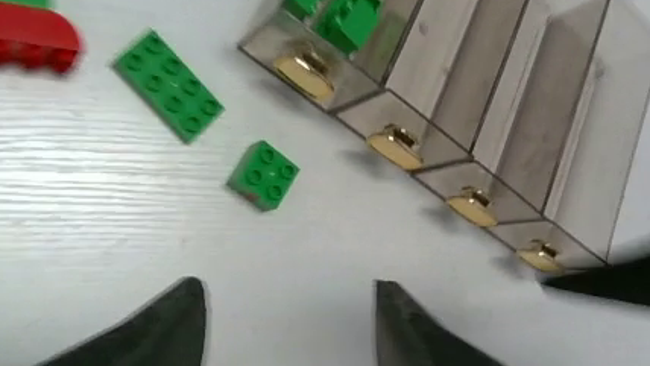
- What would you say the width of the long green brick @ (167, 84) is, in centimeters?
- Just about 3.3 cm.
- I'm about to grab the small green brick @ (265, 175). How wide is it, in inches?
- Close to 1.4 in.
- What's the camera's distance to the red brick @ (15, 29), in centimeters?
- 29.3 cm.
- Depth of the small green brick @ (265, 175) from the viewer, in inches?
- Around 14.5 in.
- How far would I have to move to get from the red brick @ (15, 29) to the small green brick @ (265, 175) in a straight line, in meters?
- They're about 0.155 m apart.
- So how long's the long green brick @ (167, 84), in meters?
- Maybe 0.063 m.
